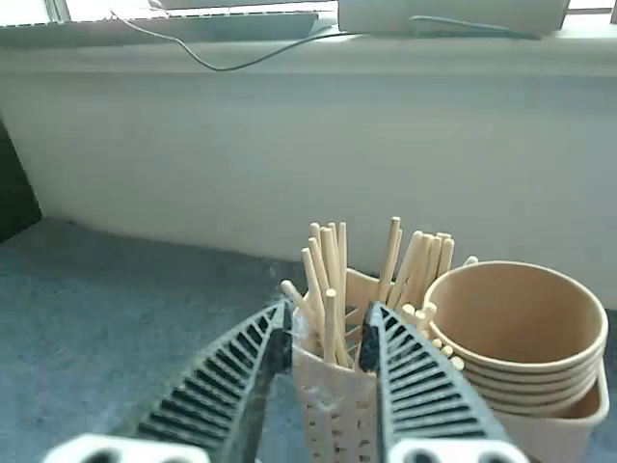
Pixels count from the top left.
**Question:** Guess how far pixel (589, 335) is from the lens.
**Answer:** approximately 191 mm

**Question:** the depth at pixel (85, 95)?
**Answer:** approximately 558 mm

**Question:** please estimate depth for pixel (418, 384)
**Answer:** approximately 94 mm

